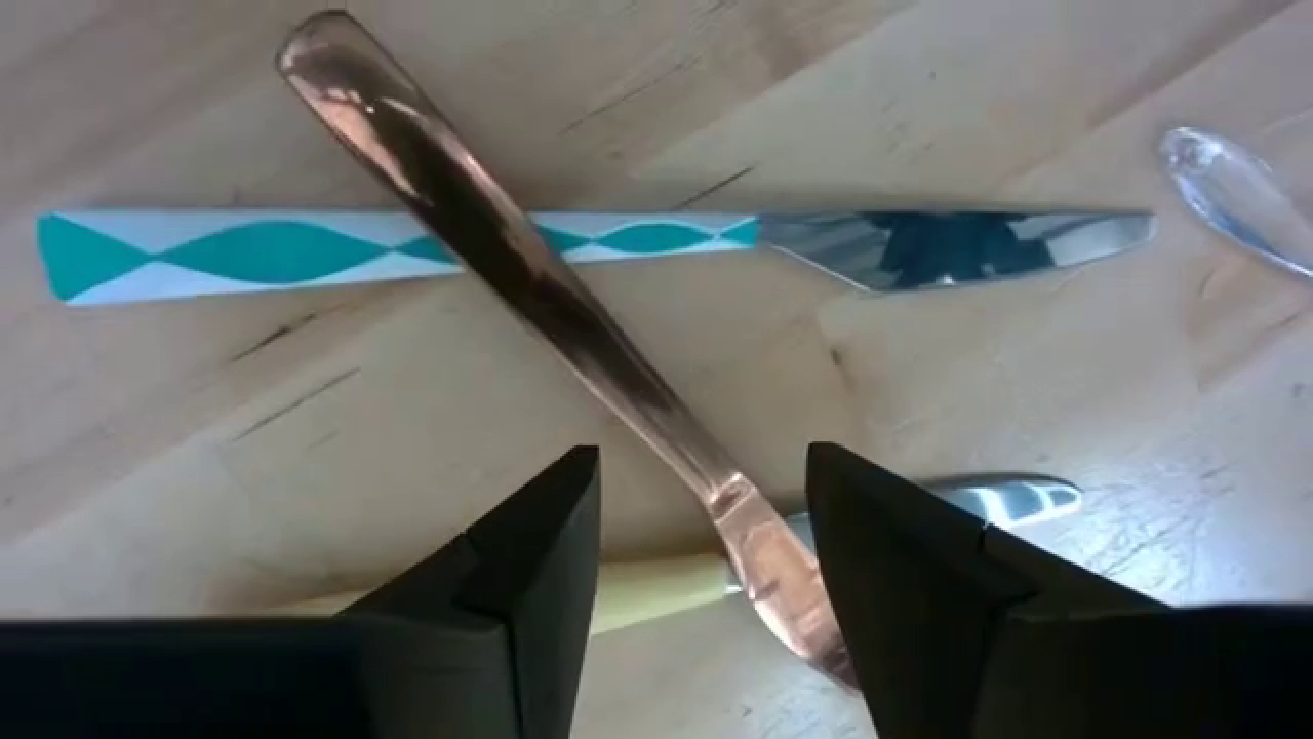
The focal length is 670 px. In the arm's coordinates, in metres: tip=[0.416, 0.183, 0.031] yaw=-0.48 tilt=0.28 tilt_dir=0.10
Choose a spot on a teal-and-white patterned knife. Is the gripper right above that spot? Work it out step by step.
Teal-and-white patterned knife: pixel (126, 255)
Spot straight below the gripper: (672, 429)
Error right in the picture ≈ -0.089 m
Error up in the picture ≈ 0.035 m
Picture right, in the arm's axes = (cos(yaw), sin(yaw)) = (cos(-0.48), sin(-0.48)) = (0.887, -0.462)
Picture up, in the arm's axes = (-sin(yaw), cos(yaw)) = (0.462, 0.887)
Move = error right * picture right + error up * picture up = -0.089 * (0.887, -0.462) + 0.035 * (0.462, 0.887) = (-0.063, 0.072) m
New position = tip + move = (0.416, 0.183) + (-0.063, 0.072) = (0.353, 0.255) m
Length of the move = sqrt((-0.063)^2 + 0.072^2) = 0.096 m
Lined up (within 0.02 m)? 0.096 >= 0.02, so no
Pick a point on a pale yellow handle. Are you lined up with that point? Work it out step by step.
Pale yellow handle: pixel (653, 588)
Spot straight below the gripper: (672, 429)
Error right in the picture ≈ -0.004 m
Error up in the picture ≈ -0.036 m
Picture right, in the arm's axes = (cos(yaw), sin(yaw)) = (cos(-0.48), sin(-0.48)) = (0.887, -0.462)
Picture up, in the arm's axes = (-sin(yaw), cos(yaw)) = (0.462, 0.887)
Move = error right * picture right + error up * picture up = -0.004 * (0.887, -0.462) + (-0.036) * (0.462, 0.887) = (-0.020, -0.030) m
New position = tip + move = (0.416, 0.183) + (-0.020, -0.030) = (0.396, 0.153) m
Length of the move = sqrt((-0.020)^2 + (-0.030)^2) = 0.036 m
Lined up (within 0.02 m)? 0.036 >= 0.02, so no
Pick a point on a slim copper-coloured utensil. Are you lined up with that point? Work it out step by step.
Slim copper-coloured utensil: pixel (353, 85)
Spot straight below the gripper: (672, 429)
Error right in the picture ≈ -0.054 m
Error up in the picture ≈ 0.060 m
Picture right, in the arm's axes = (cos(yaw), sin(yaw)) = (cos(-0.48), sin(-0.48)) = (0.887, -0.462)
Picture up, in the arm's axes = (-sin(yaw), cos(yaw)) = (0.462, 0.887)
Move = error right * picture right + error up * picture up = -0.054 * (0.887, -0.462) + 0.060 * (0.462, 0.887) = (-0.020, 0.078) m
New position = tip + move = (0.416, 0.183) + (-0.020, 0.078) = (0.396, 0.261) m
Length of the move = sqrt((-0.020)^2 + 0.078^2) = 0.081 m
Lined up (within 0.02 m)? 0.081 >= 0.02, so no
